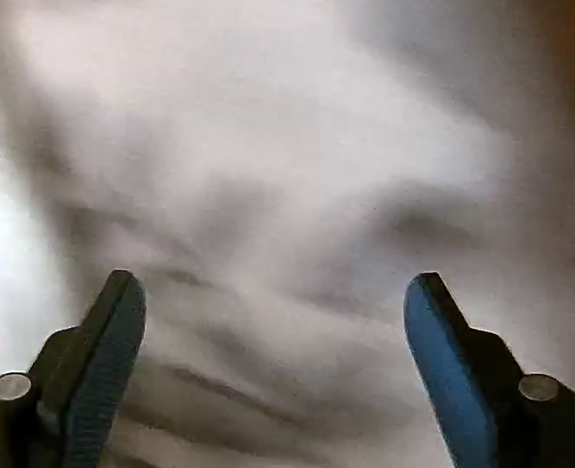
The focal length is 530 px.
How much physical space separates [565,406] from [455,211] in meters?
0.066

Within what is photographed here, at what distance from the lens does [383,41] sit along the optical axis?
137mm

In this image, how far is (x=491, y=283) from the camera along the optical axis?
5.05 inches

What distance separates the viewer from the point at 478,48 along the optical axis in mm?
131

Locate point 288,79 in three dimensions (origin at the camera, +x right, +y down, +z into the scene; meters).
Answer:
(0.000, -0.043, 0.144)

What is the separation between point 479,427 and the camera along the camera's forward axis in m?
0.077

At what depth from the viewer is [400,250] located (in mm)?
135

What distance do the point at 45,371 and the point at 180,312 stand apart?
74mm

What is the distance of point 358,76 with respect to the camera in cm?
13.8

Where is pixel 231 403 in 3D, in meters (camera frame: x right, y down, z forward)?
(-0.016, 0.050, 0.150)

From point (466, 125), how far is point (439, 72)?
1.7 centimetres

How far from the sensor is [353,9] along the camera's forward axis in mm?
138

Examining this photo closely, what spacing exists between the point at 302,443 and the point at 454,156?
90 mm

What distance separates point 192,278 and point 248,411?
0.043 meters

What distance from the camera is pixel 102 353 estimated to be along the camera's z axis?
0.093m

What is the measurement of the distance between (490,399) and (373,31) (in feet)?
0.335

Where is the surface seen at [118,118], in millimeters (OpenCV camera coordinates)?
(-56, -37, 166)

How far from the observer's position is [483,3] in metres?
0.129
